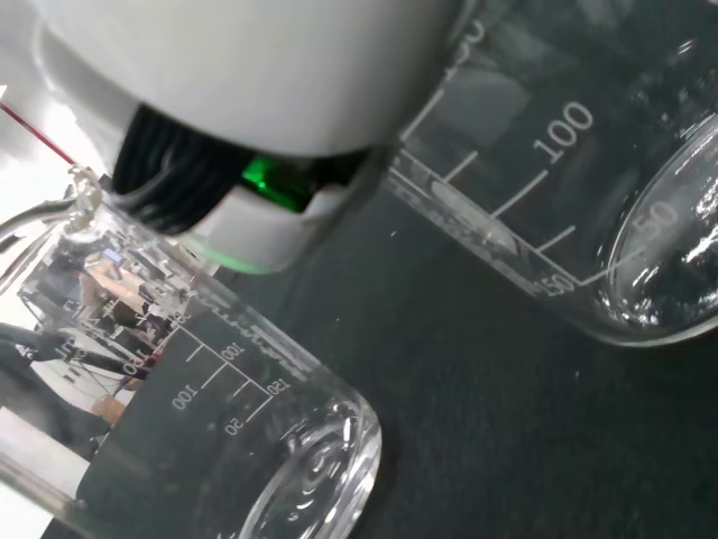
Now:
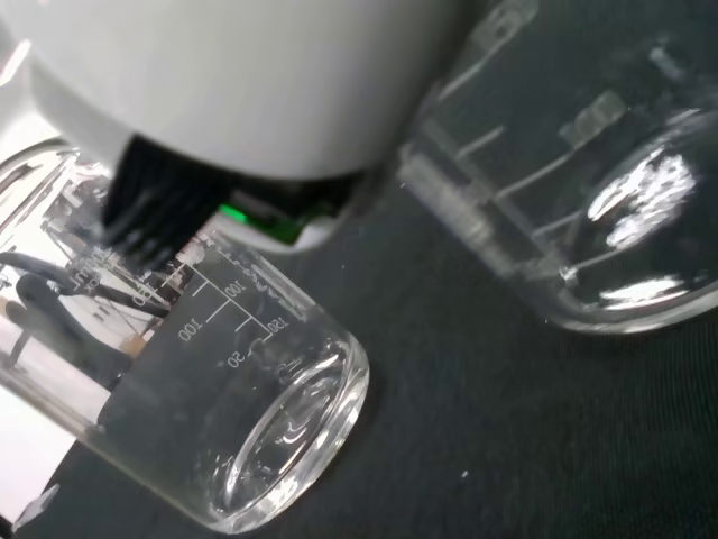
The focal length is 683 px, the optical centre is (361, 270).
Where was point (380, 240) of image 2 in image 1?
[376, 290]
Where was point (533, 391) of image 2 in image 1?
[577, 451]
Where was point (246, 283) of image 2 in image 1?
[244, 345]
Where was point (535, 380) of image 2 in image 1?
[578, 438]
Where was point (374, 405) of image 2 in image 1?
[391, 470]
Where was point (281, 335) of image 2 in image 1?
[281, 396]
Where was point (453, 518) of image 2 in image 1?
out of view
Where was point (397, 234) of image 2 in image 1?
[394, 282]
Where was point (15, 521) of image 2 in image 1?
out of view
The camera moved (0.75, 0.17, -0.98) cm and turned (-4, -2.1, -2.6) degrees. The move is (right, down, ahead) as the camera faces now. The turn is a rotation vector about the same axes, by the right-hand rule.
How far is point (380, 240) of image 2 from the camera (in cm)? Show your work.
Same point in image 1: (376, 290)
Lens distortion: small
With the camera's turn undone = (376, 290) rotated by (4, 2.1, 2.6) degrees = (401, 244)
Parallax in x = 401 - 380 = 21 px
Pixels from centre = 401 - 361 = 40 px
Depth = (focal length * move right - pixels from centre * move ahead) / parallax = (683 * 0.75 - 40 * (-0.98)) / 21 = (512.25 - (-39.2)) / 21 = 551.45 / 21 = 26.3 cm
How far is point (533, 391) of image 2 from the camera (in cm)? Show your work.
Same point in image 1: (577, 451)
Lens distortion: small
With the camera's turn undone = (577, 451) rotated by (4, 2.1, 2.6) degrees = (594, 413)
Parallax in x = 594 - 533 = 61 px
Pixels from centre = 594 - 361 = 233 px
Depth = (focal length * move right - pixels from centre * move ahead) / parallax = (683 * 0.75 - 233 * (-0.98)) / 61 = (512.25 - (-228.34)) / 61 = 740.59 / 61 = 12.1 cm
